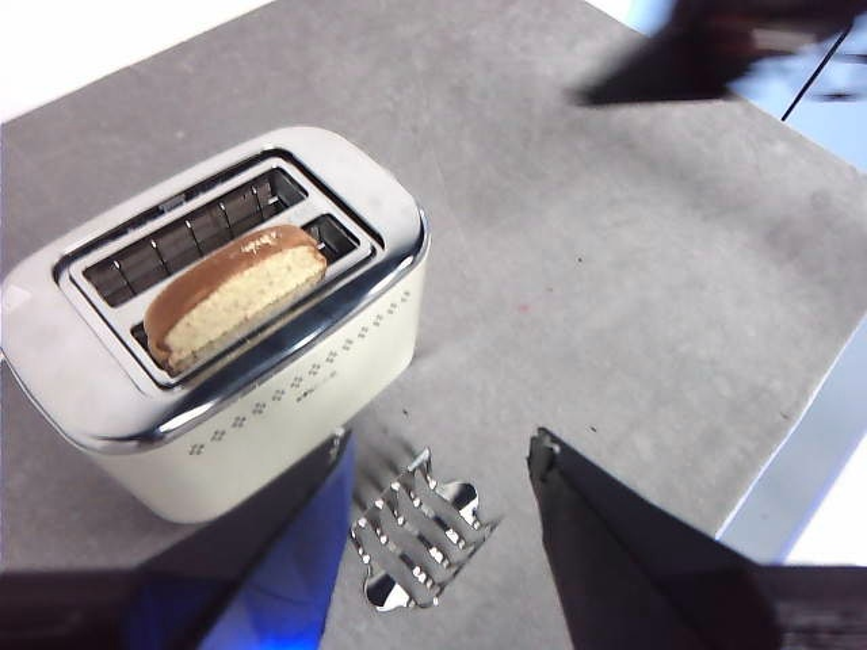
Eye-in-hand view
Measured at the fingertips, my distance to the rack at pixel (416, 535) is 38 cm.
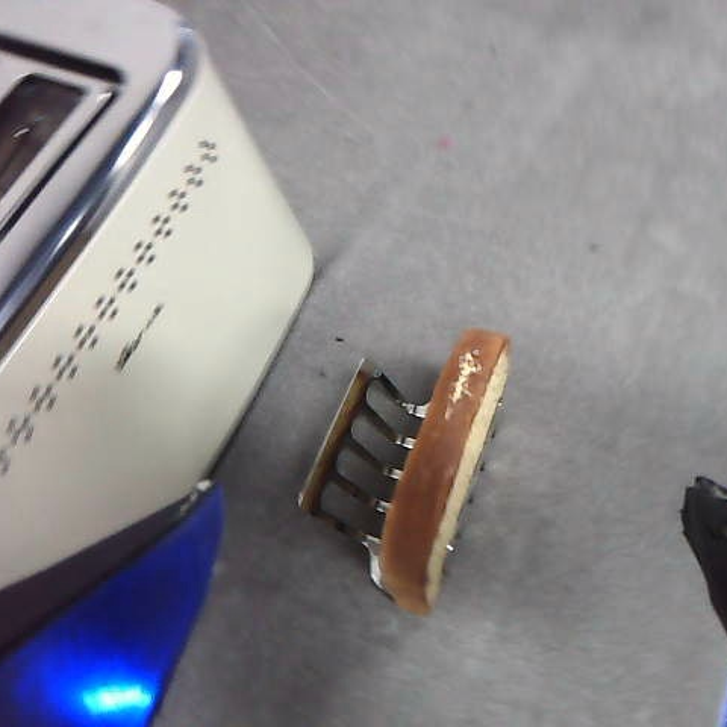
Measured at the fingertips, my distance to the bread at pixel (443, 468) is 11 cm.
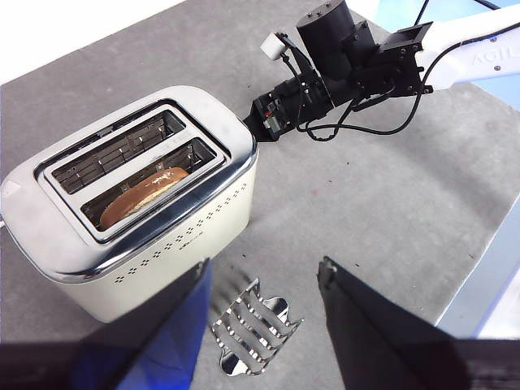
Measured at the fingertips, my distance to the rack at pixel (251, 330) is 38 cm.
